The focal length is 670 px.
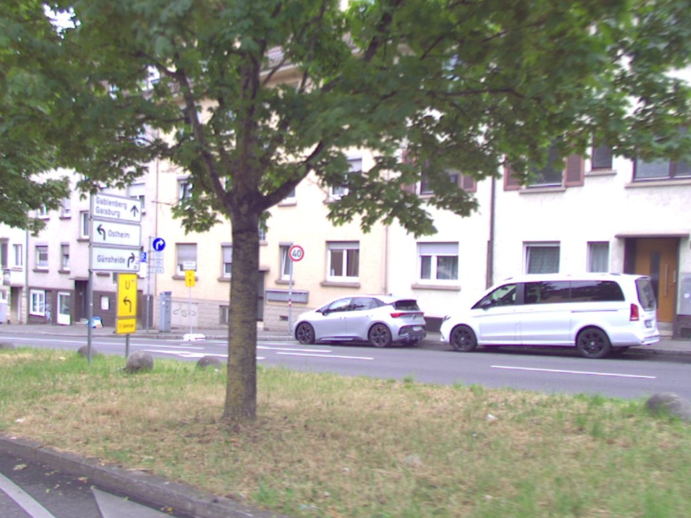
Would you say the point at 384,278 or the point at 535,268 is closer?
the point at 535,268

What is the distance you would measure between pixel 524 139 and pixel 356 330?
13.2m

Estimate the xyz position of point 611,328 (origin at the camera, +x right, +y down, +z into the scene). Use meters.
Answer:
(5.88, 1.52, 15.37)

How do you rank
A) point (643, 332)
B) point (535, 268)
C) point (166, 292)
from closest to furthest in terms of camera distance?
point (643, 332), point (535, 268), point (166, 292)

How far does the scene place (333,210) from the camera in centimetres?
817

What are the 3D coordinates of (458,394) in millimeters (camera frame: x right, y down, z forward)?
(1464, 1735, 8878)

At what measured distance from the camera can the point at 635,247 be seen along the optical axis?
1853 cm

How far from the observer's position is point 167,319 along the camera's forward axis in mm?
27211

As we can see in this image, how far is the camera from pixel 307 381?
9.99 meters

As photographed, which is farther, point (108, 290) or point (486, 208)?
point (108, 290)

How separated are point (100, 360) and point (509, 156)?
9296mm

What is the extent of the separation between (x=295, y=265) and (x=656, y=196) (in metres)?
12.6

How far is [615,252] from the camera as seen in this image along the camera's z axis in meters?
18.7

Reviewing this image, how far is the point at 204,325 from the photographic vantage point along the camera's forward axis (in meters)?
28.8

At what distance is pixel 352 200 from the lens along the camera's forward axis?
8.18 meters

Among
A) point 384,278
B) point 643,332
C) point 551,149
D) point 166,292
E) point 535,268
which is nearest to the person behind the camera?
point 551,149

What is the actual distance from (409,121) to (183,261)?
21235 millimetres

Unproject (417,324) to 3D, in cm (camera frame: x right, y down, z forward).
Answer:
(205, 183, 1930)

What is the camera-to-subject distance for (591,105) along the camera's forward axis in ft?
18.6

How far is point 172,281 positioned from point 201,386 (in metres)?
21.5

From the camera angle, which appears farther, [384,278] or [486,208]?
[384,278]

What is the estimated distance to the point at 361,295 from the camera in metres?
20.0

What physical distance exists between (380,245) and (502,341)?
7463mm
